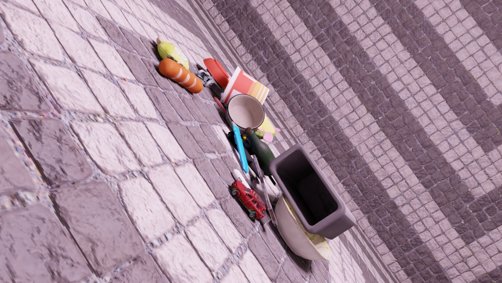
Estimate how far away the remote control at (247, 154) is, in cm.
97.0
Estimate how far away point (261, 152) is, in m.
0.961
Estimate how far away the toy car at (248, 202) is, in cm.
71.2
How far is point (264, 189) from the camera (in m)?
0.829
